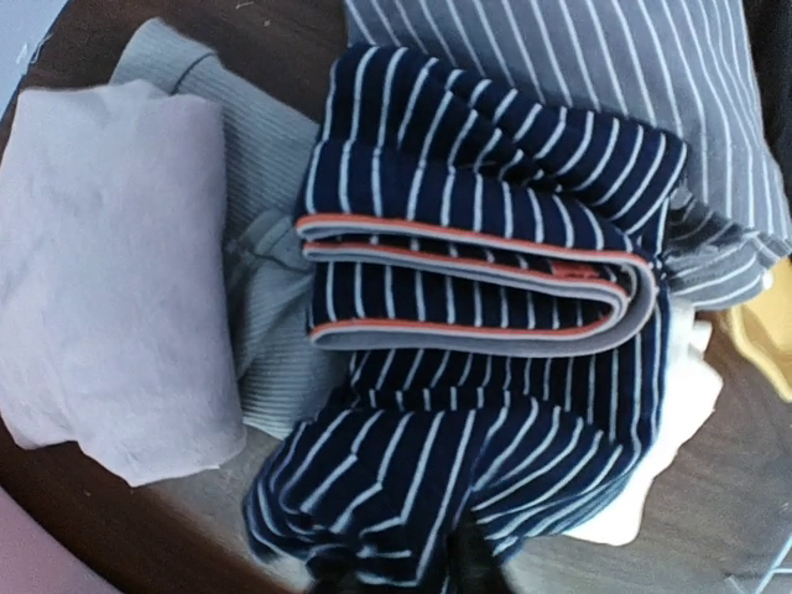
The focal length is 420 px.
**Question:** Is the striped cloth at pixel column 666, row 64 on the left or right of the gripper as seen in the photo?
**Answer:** right

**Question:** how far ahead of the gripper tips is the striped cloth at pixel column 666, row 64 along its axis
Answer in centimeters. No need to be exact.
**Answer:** 3 cm

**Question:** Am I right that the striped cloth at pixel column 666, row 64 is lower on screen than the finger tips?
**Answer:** no

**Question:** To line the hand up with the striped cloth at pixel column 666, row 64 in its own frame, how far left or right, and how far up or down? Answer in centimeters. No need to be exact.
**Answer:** right: 6 cm and up: 11 cm

